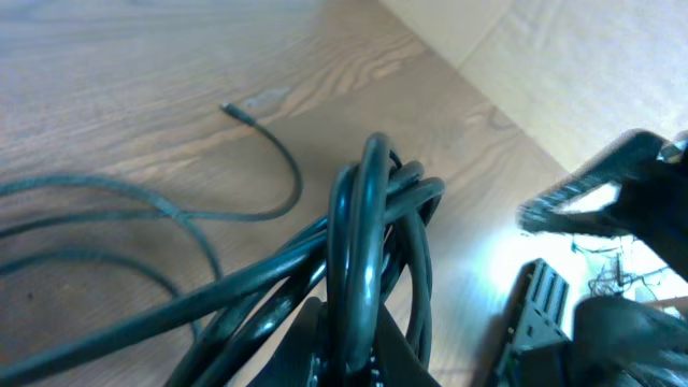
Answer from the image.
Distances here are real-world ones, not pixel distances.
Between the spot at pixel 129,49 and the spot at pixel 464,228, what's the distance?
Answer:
about 49.2 centimeters
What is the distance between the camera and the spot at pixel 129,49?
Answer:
about 41.1 centimeters
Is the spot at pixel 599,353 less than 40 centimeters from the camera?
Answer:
yes
